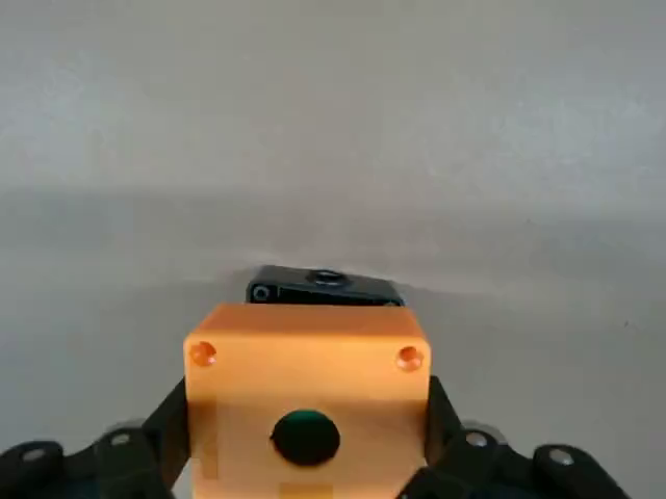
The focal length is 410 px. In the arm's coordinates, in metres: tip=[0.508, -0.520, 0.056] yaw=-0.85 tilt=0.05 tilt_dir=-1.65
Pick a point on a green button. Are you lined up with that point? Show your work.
Green button: pixel (304, 438)
Where the gripper would land: (313, 386)
Gap right in the picture ~ -0.003 m
Gap up in the picture ~ -0.004 m
Picture right, in the arm's axes = (cos(yaw), sin(yaw)) = (cos(-0.85), sin(-0.85)) = (0.660, -0.751)
Picture up, in the arm's axes = (-sin(yaw), cos(yaw)) = (0.751, 0.660)
Move = gap right * picture right + gap up * picture up = -0.003 * (0.660, -0.751) + (-0.004) * (0.751, 0.660) = (-0.005, 0.000) m
Goal = tip + move = (0.508, -0.520) + (-0.005, 0.000) = (0.503, -0.520) m
Distance to move = sqrt((-0.005)**2 + 0.000**2) = 0.005 m
Lined up (within 0.02 m)? 0.005 < 0.02, so yes
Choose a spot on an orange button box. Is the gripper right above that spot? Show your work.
Orange button box: pixel (307, 379)
Where the gripper would land: (313, 386)
Gap right in the picture ~ -0.001 m
Gap up in the picture ~ 0.017 m
Picture right, in the arm's axes = (cos(yaw), sin(yaw)) = (cos(-0.85), sin(-0.85)) = (0.660, -0.751)
Picture up, in the arm's axes = (-sin(yaw), cos(yaw)) = (0.751, 0.660)
Move = gap right * picture right + gap up * picture up = -0.001 * (0.660, -0.751) + 0.017 * (0.751, 0.660) = (0.012, 0.012) m
Goal = tip + move = (0.508, -0.520) + (0.012, 0.012) = (0.520, -0.508) m
Distance to move = sqrt(0.012**2 + 0.012**2) = 0.017 m
Lined up (within 0.02 m)? 0.017 < 0.02, so yes
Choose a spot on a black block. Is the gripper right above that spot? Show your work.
Black block: pixel (324, 286)
Where the gripper would land: (313, 386)
Gap right in the picture ~ 0.004 m
Gap up in the picture ~ 0.031 m
Picture right, in the arm's axes = (cos(yaw), sin(yaw)) = (cos(-0.85), sin(-0.85)) = (0.660, -0.751)
Picture up, in the arm's axes = (-sin(yaw), cos(yaw)) = (0.751, 0.660)
Move = gap right * picture right + gap up * picture up = 0.004 * (0.660, -0.751) + 0.031 * (0.751, 0.660) = (0.026, 0.017) m
Goal = tip + move = (0.508, -0.520) + (0.026, 0.017) = (0.534, -0.503) m
Distance to move = sqrt(0.026**2 + 0.017**2) = 0.031 m
Lined up (within 0.02 m)? 0.031 >= 0.02, so no
